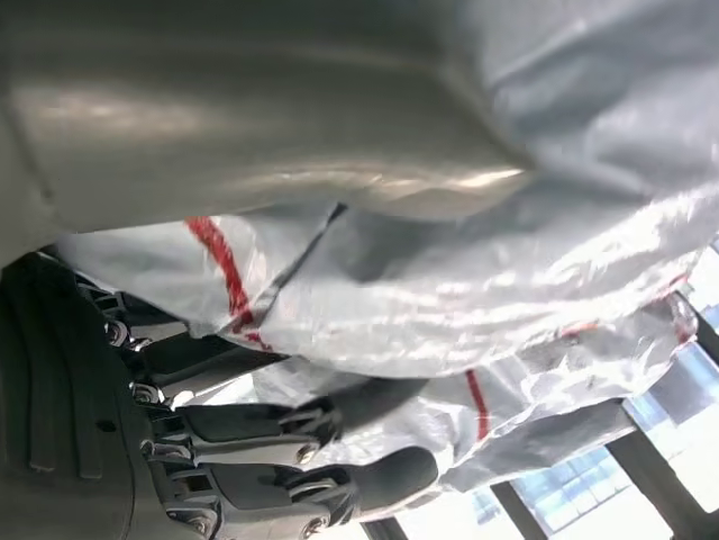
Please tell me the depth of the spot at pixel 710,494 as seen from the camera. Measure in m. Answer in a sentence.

The spot at pixel 710,494 sits about 1.98 meters away.

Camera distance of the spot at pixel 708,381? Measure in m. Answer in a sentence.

It's 2.09 meters away.

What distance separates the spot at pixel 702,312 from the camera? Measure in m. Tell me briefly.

Approximately 2.15 meters.

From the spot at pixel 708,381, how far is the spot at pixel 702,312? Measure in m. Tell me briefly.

Around 0.29 meters.

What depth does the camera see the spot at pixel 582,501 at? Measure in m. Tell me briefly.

Around 2.06 meters.

